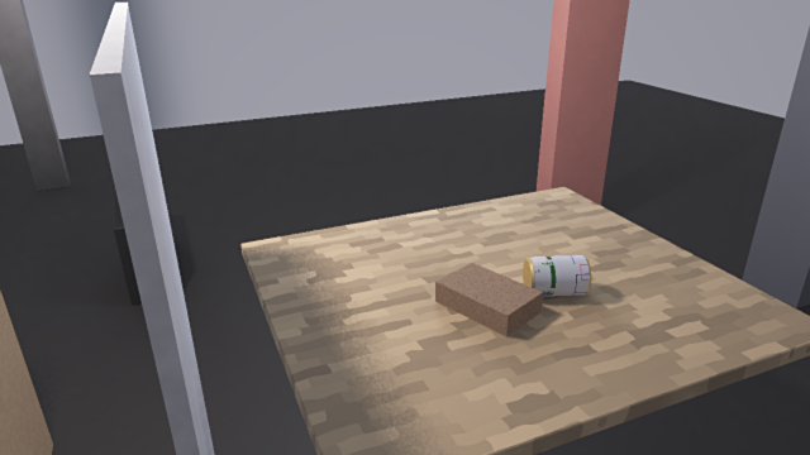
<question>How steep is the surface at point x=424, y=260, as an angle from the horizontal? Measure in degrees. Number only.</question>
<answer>0</answer>
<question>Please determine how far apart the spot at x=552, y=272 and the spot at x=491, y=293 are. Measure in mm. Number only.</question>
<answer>123</answer>
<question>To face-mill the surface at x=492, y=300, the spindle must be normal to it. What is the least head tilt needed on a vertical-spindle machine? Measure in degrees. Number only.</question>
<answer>1</answer>
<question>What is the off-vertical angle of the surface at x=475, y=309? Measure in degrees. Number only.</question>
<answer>1</answer>
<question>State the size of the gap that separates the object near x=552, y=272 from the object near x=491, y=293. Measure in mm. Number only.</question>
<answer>12</answer>
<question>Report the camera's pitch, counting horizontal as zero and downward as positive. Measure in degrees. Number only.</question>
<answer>25</answer>
